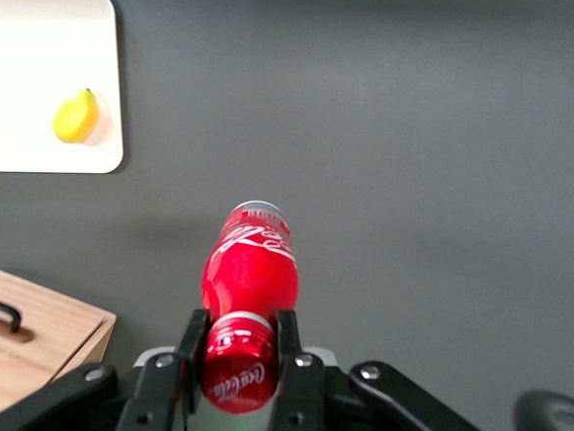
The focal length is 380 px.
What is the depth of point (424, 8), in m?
0.546
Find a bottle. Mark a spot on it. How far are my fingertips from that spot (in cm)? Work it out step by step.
Where the fingertips would meet: at (238, 331), depth ≈ 15.5 cm
Bottle: at (250, 283), depth ≈ 15.8 cm
Ahead = object depth - fingertip depth = 15.8 - 15.5 = 0.3 cm
Right of the fingertips ≈ 0.5 cm
Down from the fingertips ≈ -1.9 cm
Straight-line distance = √(ahead² + right² + down²) = √(0.3² + 0.5² + (-1.9)²) = 2.0 cm
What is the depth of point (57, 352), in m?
0.521
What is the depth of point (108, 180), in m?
0.600
